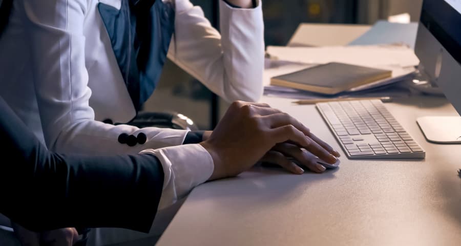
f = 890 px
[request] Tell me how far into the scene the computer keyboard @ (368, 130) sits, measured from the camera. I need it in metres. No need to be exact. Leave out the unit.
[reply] 1.4
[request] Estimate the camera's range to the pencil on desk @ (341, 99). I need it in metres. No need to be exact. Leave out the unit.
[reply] 1.6
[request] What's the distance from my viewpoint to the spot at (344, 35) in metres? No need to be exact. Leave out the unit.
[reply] 2.2
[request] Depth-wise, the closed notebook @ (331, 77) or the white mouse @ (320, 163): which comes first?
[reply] white mouse
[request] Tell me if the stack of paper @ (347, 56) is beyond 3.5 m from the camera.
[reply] no
